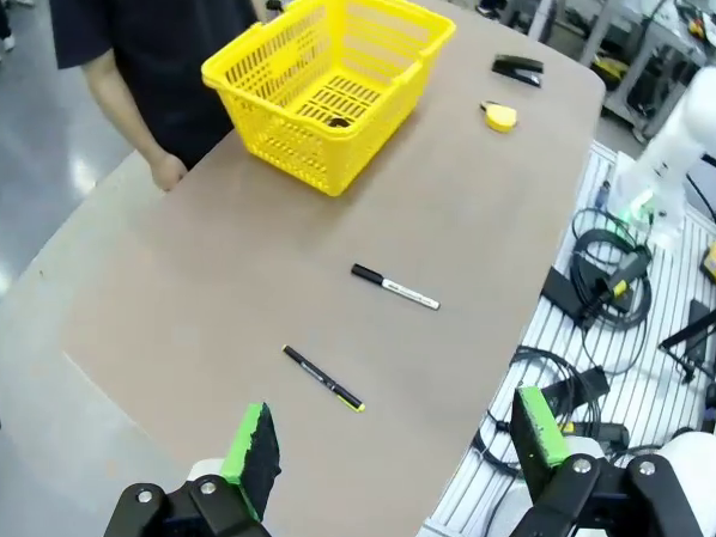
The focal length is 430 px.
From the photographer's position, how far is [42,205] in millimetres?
1680

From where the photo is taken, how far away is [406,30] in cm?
70.0

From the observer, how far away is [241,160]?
0.71m

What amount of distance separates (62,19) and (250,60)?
0.35m

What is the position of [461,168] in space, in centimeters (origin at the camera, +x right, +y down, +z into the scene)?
(18.2, -17.9, 73.6)

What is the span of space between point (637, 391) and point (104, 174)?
2.16 metres

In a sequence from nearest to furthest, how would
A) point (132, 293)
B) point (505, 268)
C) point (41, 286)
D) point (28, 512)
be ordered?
1. point (132, 293)
2. point (505, 268)
3. point (28, 512)
4. point (41, 286)

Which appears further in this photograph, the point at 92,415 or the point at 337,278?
the point at 92,415

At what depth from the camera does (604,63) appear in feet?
7.09

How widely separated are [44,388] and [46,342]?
0.610 ft

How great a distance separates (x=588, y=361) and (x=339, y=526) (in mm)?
567

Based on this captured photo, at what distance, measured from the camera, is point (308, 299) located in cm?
60.6

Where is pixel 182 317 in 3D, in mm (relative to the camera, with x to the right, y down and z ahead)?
(-250, 68, 579)

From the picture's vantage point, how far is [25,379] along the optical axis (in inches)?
51.96

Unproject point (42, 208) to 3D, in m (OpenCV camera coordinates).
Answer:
(-1.506, -0.300, 1.669)

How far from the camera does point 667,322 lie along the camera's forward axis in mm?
802

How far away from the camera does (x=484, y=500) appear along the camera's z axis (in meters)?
0.62

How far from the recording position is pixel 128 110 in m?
0.75

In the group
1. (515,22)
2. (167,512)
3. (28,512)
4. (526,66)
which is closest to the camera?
(167,512)

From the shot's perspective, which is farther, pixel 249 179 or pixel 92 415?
pixel 92 415

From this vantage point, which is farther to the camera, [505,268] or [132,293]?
[505,268]

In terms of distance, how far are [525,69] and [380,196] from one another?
1.669 ft

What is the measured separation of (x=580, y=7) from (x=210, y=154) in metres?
3.42
